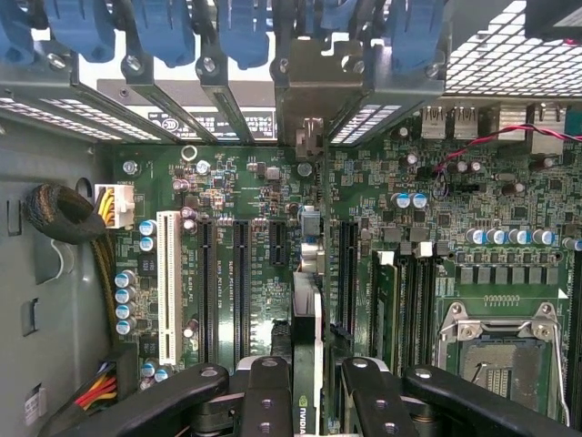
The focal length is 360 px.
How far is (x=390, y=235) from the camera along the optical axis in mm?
209

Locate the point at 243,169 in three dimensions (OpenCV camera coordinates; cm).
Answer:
(-2.7, -3.1, 20.7)

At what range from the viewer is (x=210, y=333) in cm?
21.1

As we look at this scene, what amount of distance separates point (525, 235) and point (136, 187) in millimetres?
229

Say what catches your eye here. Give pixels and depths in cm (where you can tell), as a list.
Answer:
- CPU socket (496, 336): 21.5 cm
- green motherboard (255, 182): 20.8 cm
- gpu (307, 314)

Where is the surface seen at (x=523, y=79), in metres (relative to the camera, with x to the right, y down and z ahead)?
(0.097, -0.060, 0.147)

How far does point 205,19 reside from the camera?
90mm

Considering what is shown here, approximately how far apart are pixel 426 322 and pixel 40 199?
0.682 ft

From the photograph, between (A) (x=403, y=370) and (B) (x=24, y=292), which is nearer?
(B) (x=24, y=292)

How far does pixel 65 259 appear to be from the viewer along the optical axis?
166 mm

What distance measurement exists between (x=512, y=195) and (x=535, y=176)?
0.018 m

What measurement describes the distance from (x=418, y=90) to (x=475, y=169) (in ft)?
0.396

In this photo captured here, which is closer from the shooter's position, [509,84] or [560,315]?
[509,84]

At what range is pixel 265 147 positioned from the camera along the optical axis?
0.206 m

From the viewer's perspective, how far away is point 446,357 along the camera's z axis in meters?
0.216

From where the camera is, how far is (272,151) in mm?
207

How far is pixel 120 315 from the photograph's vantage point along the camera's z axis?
20.4 cm

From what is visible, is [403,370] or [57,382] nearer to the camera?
[57,382]
